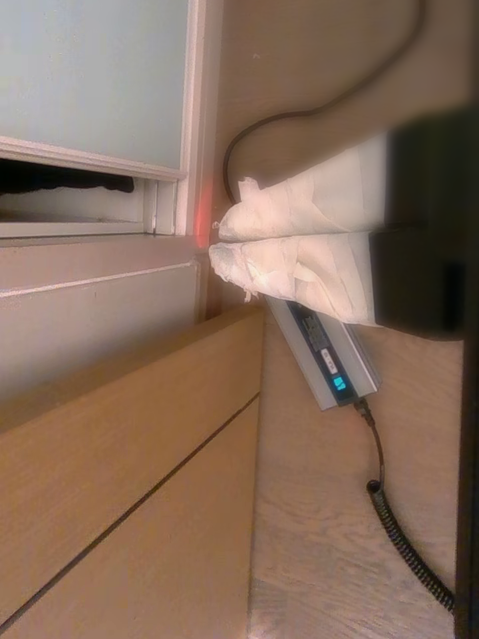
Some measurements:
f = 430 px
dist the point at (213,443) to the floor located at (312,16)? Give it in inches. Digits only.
28
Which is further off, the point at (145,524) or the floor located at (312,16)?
floor located at (312,16)
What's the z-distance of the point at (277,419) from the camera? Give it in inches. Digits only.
34
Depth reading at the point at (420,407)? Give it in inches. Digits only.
29
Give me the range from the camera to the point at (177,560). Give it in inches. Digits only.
25
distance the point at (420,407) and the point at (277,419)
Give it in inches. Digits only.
10
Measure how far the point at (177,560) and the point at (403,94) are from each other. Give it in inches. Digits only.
30
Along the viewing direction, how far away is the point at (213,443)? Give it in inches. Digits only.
27
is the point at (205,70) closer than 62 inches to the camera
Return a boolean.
True
